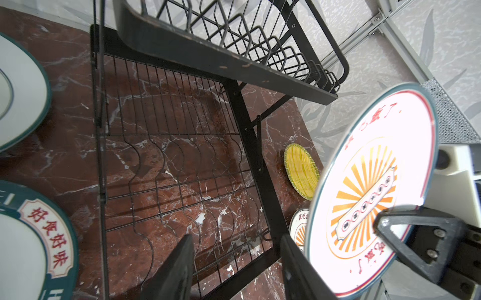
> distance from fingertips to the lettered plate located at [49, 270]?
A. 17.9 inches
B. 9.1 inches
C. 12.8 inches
B
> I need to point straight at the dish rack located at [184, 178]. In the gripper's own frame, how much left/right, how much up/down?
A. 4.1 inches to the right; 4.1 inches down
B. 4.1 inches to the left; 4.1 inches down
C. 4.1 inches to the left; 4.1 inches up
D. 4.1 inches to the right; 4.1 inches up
B
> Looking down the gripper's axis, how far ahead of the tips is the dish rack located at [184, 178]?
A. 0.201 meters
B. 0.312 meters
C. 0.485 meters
A
